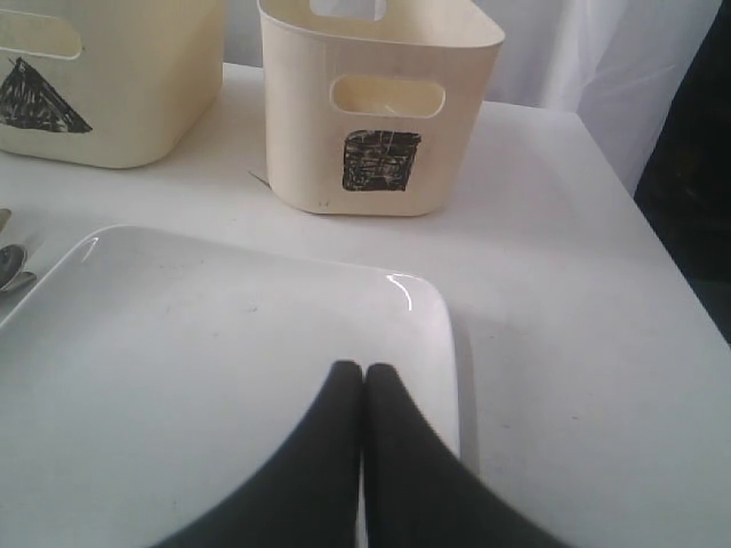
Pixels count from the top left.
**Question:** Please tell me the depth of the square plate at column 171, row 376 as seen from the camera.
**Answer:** The depth is 30.0 cm.

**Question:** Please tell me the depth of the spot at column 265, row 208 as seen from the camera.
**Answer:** The depth is 44.9 cm.

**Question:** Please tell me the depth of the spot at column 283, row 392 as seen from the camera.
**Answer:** The depth is 29.9 cm.

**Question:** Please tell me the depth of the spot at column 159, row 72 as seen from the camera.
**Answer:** The depth is 43.1 cm.

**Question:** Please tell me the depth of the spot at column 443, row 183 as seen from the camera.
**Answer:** The depth is 44.0 cm.

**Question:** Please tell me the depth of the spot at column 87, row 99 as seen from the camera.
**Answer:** The depth is 42.1 cm.

